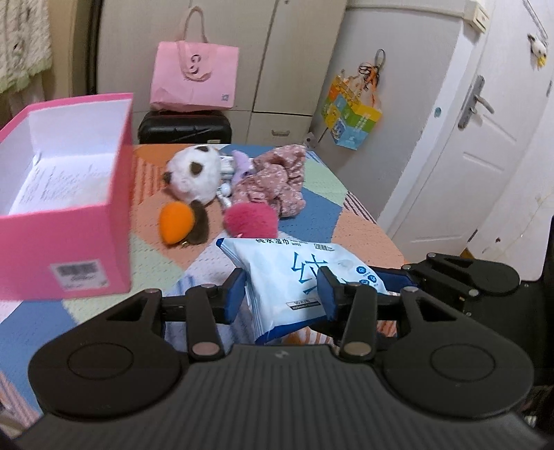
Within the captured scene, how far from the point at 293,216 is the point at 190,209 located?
0.448 ft

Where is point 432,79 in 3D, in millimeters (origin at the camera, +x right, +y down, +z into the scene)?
(485, -429, 635)

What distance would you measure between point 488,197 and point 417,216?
0.591 metres

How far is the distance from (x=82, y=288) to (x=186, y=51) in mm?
898

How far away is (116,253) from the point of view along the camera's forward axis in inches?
6.77

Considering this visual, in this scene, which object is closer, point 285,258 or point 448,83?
point 285,258

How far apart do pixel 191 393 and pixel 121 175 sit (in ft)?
0.776

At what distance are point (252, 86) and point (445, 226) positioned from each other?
3.760ft

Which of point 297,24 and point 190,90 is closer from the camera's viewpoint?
point 190,90

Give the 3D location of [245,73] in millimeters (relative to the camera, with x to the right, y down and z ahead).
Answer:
(-148, -602, 985)

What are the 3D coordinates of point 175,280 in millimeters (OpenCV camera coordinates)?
(-104, 66, 237)

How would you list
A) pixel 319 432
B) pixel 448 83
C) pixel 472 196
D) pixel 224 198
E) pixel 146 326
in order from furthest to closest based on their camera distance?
pixel 472 196 → pixel 448 83 → pixel 224 198 → pixel 146 326 → pixel 319 432

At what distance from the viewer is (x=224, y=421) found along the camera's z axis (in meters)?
0.037

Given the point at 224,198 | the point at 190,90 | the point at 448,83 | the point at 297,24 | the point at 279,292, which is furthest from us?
the point at 297,24

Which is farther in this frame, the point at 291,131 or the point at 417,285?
the point at 291,131

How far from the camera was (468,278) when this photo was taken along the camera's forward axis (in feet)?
0.496

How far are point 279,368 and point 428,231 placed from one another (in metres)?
1.258

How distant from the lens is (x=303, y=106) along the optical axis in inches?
48.08

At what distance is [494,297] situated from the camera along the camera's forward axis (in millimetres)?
127

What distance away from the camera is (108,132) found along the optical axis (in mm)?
340

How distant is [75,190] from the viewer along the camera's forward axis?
0.919 feet

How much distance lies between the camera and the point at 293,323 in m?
0.138

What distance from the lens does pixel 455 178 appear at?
893 millimetres
